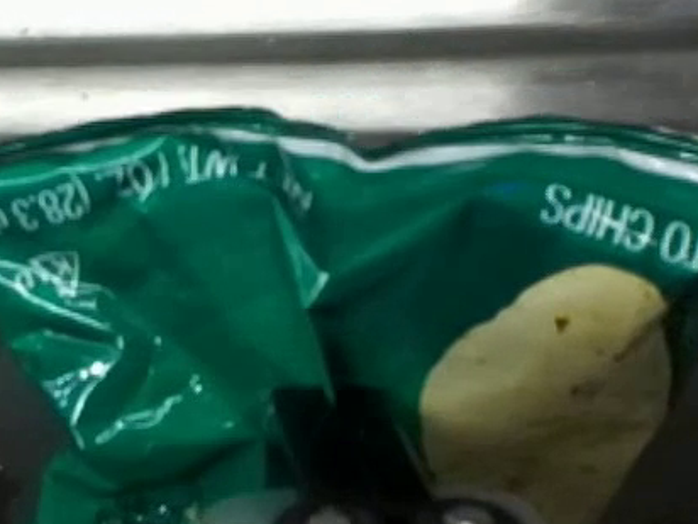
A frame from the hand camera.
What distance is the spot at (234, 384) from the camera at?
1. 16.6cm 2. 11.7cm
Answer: 1. 16.6cm
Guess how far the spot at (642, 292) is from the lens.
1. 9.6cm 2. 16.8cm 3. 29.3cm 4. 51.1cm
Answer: 2. 16.8cm
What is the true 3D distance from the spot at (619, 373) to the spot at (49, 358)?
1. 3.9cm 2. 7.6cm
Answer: 2. 7.6cm
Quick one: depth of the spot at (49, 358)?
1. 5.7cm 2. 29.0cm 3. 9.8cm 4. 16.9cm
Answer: 4. 16.9cm
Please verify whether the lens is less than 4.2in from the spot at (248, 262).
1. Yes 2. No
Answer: 2. No
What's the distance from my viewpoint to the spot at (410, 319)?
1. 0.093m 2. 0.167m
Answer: 2. 0.167m
